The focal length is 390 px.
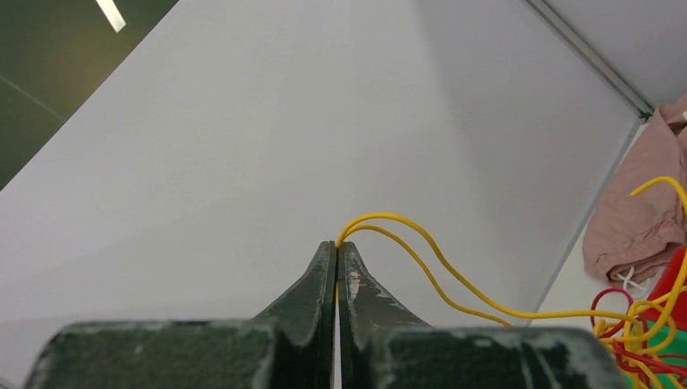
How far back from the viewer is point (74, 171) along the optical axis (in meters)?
0.637

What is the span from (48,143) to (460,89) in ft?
2.534

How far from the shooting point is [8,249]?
601 millimetres

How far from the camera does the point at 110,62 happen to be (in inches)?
92.71

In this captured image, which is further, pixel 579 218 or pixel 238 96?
pixel 579 218

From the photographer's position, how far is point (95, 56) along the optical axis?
7.406ft

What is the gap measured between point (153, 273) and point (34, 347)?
0.659 ft

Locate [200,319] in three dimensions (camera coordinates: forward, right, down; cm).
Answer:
(66.7, -24.7, 21.5)

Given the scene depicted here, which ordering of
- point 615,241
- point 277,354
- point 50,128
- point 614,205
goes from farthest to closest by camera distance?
point 50,128 > point 614,205 > point 615,241 > point 277,354

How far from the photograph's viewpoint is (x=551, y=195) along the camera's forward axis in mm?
873

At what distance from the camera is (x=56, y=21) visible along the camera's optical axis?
2018mm

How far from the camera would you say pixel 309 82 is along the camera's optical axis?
0.751m

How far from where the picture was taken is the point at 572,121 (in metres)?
0.902

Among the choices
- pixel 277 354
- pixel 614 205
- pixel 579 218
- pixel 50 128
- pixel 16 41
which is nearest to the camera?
pixel 277 354

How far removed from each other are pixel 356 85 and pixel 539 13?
484 millimetres

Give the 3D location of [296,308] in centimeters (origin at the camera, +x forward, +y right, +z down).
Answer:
(8.5, -1.0, 2.5)

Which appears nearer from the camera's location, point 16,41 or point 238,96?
point 238,96

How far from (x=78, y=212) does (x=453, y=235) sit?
686mm

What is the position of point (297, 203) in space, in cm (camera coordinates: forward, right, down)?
(72.7, -8.7, 1.7)

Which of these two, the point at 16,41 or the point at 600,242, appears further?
the point at 16,41

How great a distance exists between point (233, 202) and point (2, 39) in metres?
2.016

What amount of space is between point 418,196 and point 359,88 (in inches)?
9.67

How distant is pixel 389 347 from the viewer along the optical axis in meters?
0.033
